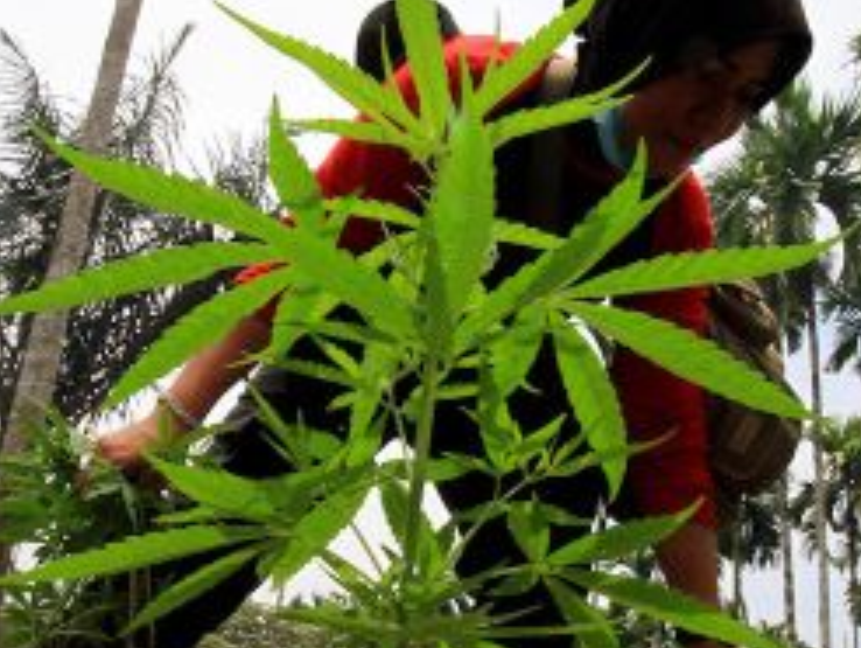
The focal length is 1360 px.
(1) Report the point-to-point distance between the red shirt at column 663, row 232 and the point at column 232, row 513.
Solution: 3.5 feet.
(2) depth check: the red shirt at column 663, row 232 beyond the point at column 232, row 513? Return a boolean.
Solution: True
